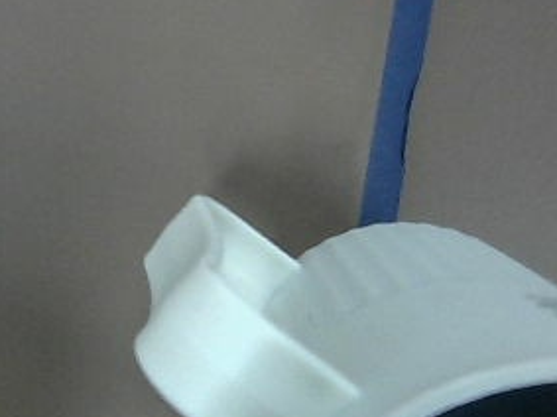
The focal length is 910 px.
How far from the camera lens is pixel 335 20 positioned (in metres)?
0.226

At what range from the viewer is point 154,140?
220 mm

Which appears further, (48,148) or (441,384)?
(48,148)

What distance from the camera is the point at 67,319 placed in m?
0.220

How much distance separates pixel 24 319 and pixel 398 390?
11.2 centimetres

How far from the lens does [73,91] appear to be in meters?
0.214

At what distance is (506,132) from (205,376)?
0.415ft

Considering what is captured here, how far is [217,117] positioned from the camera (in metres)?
0.223

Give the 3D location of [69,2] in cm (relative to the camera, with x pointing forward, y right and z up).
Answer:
(21.2, -4.9, 4.9)

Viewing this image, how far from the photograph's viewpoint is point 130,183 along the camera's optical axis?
0.220 metres

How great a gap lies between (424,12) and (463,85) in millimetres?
21

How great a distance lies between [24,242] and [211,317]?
87mm

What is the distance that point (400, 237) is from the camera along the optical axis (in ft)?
0.735

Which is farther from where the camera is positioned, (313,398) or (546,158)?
(546,158)

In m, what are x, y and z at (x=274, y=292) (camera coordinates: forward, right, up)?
(0.188, -0.001, -0.017)

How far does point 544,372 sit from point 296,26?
4.38 inches

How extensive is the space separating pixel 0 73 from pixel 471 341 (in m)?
0.125

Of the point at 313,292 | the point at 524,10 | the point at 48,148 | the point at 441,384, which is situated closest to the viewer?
the point at 441,384

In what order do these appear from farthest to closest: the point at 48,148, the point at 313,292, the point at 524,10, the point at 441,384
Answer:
the point at 524,10
the point at 48,148
the point at 313,292
the point at 441,384

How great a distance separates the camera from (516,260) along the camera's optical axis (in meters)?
0.243

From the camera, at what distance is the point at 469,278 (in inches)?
7.84

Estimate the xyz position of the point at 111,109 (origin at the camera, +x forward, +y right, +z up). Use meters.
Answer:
(0.217, -0.040, 0.024)

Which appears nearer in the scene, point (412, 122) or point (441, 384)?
point (441, 384)
